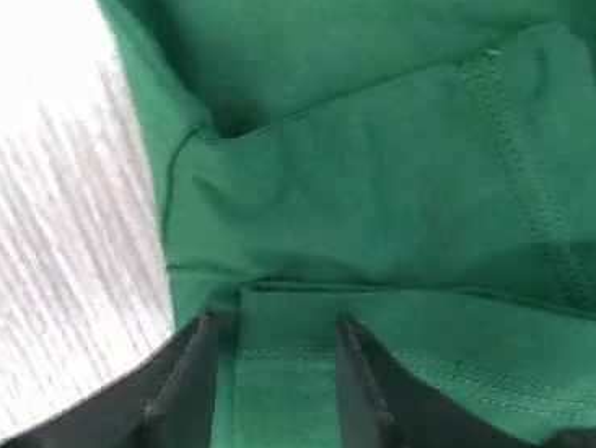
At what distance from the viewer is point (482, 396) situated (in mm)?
152

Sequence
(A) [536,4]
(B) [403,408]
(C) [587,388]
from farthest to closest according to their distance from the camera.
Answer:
(C) [587,388]
(A) [536,4]
(B) [403,408]

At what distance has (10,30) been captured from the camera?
13.2 centimetres

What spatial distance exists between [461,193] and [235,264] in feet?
0.171

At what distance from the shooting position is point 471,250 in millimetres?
145

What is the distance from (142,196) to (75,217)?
0.017 meters

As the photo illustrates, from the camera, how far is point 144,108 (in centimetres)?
13.2

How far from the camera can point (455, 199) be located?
0.141 metres

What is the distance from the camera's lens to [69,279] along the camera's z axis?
0.159 m

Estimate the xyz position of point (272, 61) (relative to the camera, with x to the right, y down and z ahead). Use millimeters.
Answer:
(-5, -33, 130)

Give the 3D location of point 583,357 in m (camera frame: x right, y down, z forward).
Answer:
(0.065, 0.031, 0.145)

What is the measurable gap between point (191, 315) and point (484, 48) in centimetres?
8.7

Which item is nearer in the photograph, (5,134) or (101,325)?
(5,134)

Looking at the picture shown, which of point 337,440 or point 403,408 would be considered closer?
point 403,408

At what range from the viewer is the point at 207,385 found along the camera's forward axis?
0.122m

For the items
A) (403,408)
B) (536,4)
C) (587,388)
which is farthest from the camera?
(587,388)

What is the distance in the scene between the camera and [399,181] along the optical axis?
139 millimetres

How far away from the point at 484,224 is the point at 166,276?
0.073m

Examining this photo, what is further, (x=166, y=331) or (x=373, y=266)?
(x=166, y=331)

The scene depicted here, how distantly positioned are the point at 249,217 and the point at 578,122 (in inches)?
2.80

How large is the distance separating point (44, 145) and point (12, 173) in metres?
0.011

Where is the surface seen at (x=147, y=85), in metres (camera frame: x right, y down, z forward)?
(-0.030, -0.028, 0.128)

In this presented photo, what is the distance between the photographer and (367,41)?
0.421 ft
